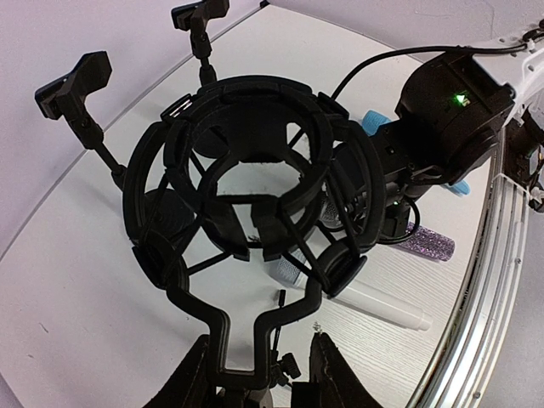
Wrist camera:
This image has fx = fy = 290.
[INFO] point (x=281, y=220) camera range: 0.09m.
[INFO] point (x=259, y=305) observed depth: 0.38m.
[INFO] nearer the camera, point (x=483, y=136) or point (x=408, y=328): Point (x=483, y=136).
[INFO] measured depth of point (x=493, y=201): 0.43m.
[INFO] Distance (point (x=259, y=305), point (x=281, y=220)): 0.32m.
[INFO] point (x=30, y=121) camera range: 0.38m.
